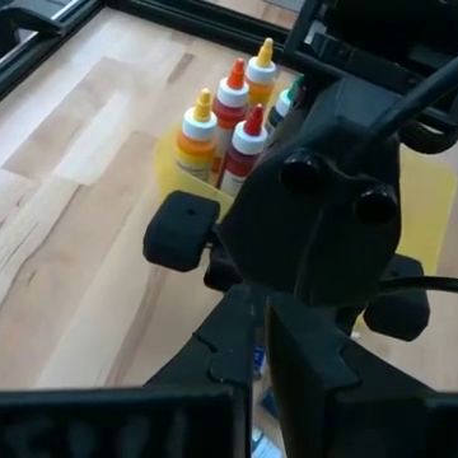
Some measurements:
### Would turning the camera right swing it toward or away from the yellow tray near (428, 177)?
A: away from
B: toward
B: toward

### Is the strip of image to the left of the yellow tray near (428, 177) narrower than the strip to its right?
A: yes
B: no
B: no

